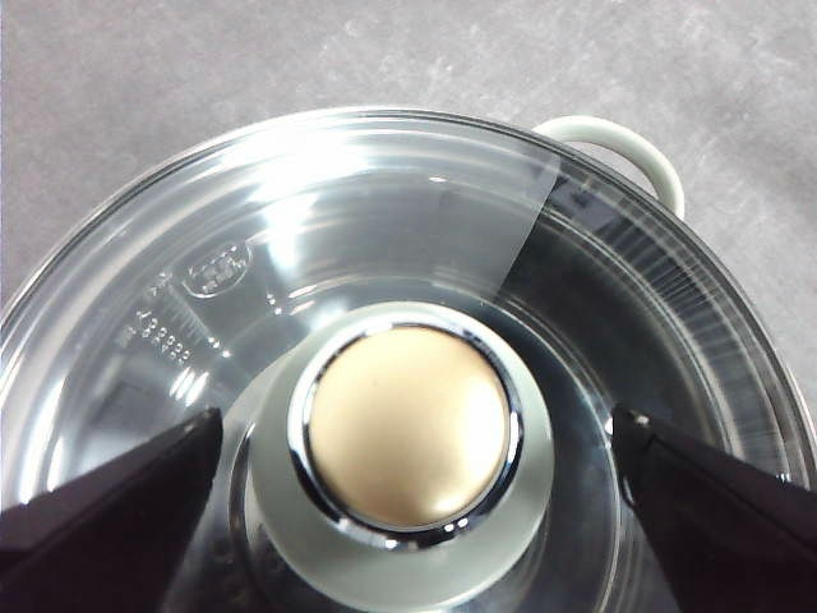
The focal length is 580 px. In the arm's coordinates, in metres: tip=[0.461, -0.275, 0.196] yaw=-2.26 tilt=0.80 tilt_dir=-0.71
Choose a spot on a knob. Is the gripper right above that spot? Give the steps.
Knob: at (409, 441)
Spot straight below the gripper: (417, 424)
Offset right in the image ≈ -0.002 m
Offset up in the image ≈ -0.008 m
Image right, in the arm's axes = (cos(yaw), sin(yaw)) = (cos(-2.26), sin(-2.26)) = (-0.636, -0.772)
Image up, in the arm's axes = (-sin(yaw), cos(yaw)) = (0.772, -0.636)
Move = offset right × image right + offset up × image up = -0.002 × (-0.636, -0.772) + (-0.008) × (0.772, -0.636) = (-0.005, 0.007) m
Target = tip + move = (0.461, -0.275) + (-0.005, 0.007) = (0.456, -0.268) m
Length of the move = √((-0.005)² + 0.007²) = 0.009 m
Lined up (within 0.02 m)? 0.009 < 0.02, so yes
